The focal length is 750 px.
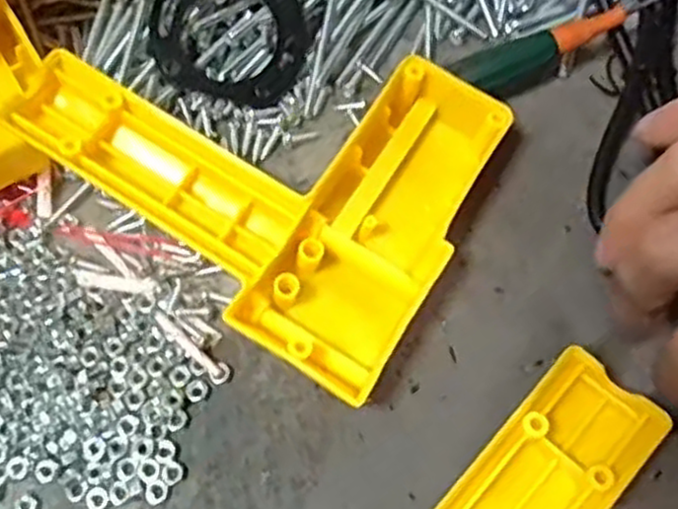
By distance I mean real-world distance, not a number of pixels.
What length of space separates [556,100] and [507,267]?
7.4 cm

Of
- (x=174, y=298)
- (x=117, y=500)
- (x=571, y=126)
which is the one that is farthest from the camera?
(x=571, y=126)

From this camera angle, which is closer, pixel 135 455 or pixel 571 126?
pixel 135 455

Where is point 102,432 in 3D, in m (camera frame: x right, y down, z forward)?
(-0.074, 0.056, 0.232)

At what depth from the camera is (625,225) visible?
212 millimetres

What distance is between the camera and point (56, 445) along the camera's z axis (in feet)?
0.753

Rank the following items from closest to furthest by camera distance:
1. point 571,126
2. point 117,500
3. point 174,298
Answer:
1. point 117,500
2. point 174,298
3. point 571,126

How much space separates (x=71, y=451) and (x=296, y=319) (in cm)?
8.1

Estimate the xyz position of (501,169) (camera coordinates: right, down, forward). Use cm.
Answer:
(5.9, -3.1, 27.7)

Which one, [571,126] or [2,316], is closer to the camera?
[2,316]

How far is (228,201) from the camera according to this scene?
9.50 inches

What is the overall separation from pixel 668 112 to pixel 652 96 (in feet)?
0.172

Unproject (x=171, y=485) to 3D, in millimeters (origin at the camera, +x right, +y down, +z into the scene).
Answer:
(-52, 71, 229)

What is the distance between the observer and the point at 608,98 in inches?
11.18

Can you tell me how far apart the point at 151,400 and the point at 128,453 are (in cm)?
1.7

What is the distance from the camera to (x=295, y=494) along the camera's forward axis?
22.9 centimetres

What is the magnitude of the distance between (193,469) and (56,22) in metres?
0.189

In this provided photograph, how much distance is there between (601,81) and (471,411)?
0.138m

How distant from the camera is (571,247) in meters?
0.262

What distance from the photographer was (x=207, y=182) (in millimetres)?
242

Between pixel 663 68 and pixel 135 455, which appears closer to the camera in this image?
pixel 135 455

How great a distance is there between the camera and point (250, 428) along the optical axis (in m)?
0.238

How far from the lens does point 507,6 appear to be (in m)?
0.305
